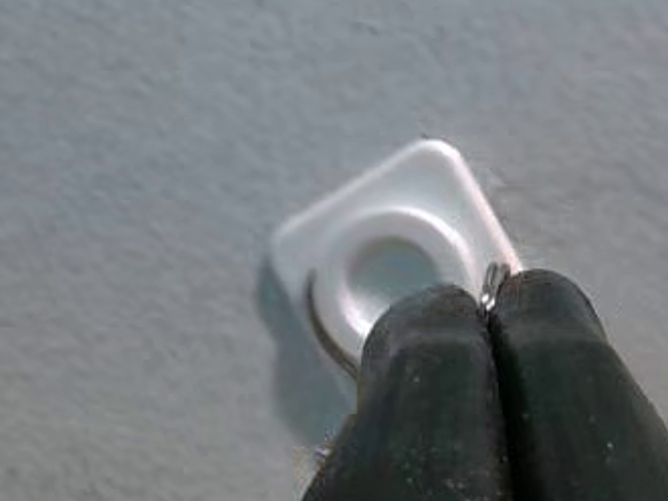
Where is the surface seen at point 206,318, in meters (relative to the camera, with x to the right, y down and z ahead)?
(-0.024, 0.013, 0.162)

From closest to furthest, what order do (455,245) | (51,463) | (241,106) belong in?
(455,245), (241,106), (51,463)

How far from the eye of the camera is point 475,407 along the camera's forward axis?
0.07 metres

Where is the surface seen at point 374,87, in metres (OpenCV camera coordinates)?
(0.007, -0.028, 0.143)

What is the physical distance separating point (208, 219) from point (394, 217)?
41 millimetres

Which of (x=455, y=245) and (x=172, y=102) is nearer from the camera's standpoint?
(x=455, y=245)

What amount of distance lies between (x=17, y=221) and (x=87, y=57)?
0.04m

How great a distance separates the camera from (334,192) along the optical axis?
5.79 inches

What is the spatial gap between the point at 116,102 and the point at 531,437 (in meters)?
0.12

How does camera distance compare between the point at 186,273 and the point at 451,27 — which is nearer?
the point at 451,27

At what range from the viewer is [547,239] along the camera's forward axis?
132 millimetres

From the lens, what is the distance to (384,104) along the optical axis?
0.14 meters

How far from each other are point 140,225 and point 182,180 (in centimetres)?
1.3

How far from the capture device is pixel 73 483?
181 mm

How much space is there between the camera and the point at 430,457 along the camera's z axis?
0.201ft

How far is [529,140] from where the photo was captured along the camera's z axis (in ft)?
0.43

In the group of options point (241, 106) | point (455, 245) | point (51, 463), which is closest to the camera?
point (455, 245)

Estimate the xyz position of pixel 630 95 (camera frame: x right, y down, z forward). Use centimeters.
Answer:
(4.7, -2.4, 12.6)

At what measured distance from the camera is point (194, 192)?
0.525 ft

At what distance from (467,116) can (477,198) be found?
0.01 m

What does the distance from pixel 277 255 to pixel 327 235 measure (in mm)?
11

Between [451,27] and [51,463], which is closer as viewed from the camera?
[451,27]

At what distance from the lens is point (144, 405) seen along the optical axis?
171mm
